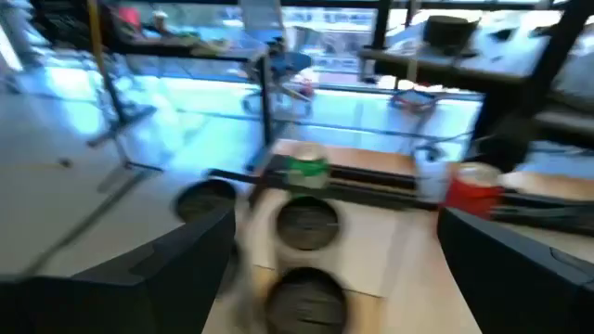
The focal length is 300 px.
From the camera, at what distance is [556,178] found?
57.5cm

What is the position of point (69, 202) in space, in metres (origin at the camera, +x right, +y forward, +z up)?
(-1.384, 1.785, -0.196)

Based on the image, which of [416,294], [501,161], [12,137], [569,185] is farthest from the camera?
[12,137]

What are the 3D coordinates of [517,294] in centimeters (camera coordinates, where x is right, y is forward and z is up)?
(5.1, 6.9, -2.9)

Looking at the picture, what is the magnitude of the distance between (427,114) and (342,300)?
2.85 metres

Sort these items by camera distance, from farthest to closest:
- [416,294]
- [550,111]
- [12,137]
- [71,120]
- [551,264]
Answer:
[71,120] > [12,137] > [550,111] > [416,294] > [551,264]

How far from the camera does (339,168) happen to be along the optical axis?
594 mm

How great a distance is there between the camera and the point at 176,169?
2047 mm

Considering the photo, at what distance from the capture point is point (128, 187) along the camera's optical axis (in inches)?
74.66

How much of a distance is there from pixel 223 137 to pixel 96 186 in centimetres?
92.3

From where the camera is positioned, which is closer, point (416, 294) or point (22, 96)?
point (416, 294)

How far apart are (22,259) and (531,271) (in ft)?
6.59

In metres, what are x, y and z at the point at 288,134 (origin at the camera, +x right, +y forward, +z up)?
(-0.093, 2.439, 0.284)

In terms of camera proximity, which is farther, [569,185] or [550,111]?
[550,111]

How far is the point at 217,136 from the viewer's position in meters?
2.41

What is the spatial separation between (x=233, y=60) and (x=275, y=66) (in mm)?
627

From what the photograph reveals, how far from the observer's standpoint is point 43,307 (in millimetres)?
39

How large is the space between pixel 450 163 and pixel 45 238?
75.69 inches

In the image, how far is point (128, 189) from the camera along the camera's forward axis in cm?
187.9

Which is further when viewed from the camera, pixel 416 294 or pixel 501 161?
pixel 501 161

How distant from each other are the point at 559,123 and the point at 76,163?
2615 millimetres

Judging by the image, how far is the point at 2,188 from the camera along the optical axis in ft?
6.19

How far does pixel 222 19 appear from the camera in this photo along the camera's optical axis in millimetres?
2718
